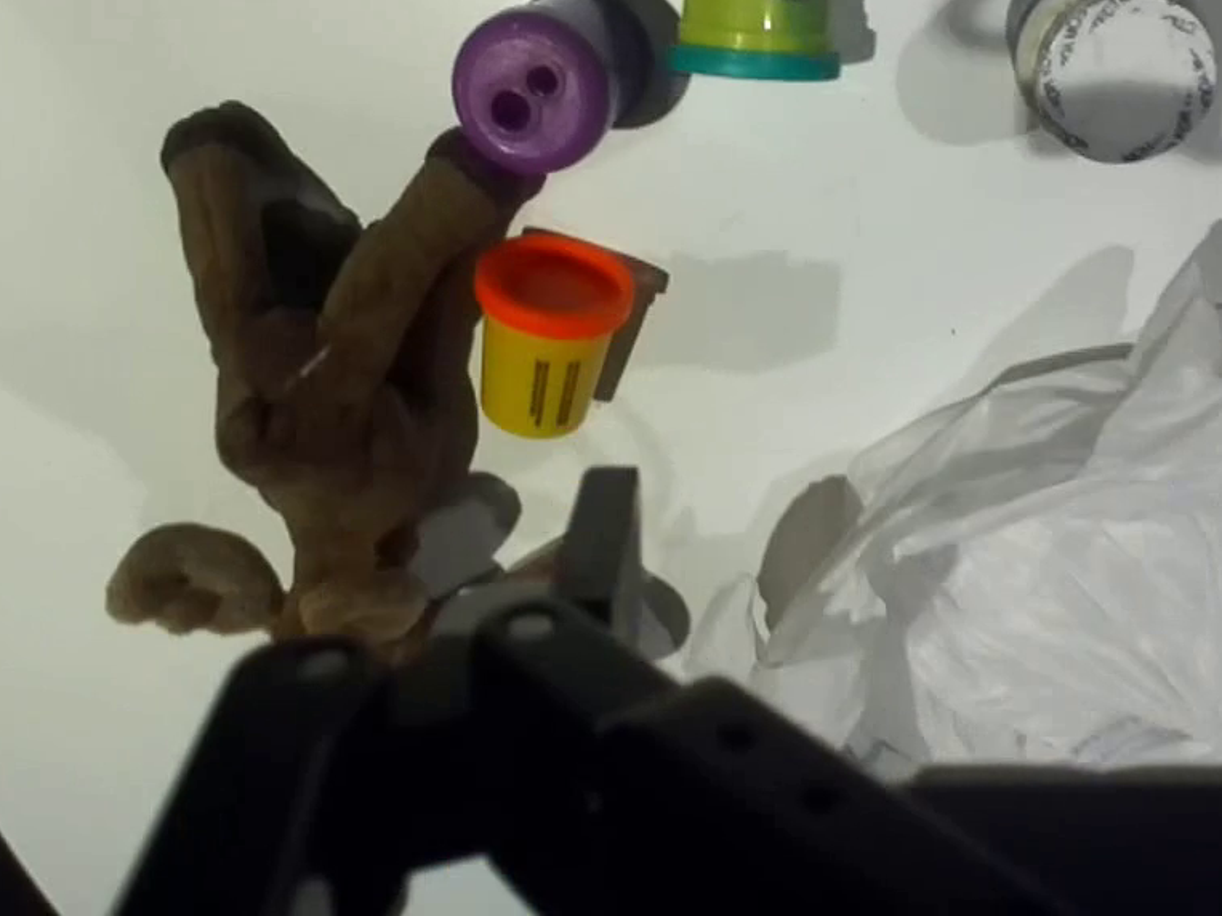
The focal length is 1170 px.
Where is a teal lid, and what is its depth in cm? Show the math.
Position in the image: (707, 61)
Opposite edges: (671, 58), (840, 70)
Size in the image = sqrt((840 - 671)^2 + (70 - 58)^2) = 169 px
Actual size: about 4.7 cm
Distance = focal length * actual size / size in the image = 1170 * 4.7 / 169 = 32.5 cm
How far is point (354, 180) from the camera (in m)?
0.40
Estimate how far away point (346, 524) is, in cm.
39.8
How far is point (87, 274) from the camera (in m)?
0.44
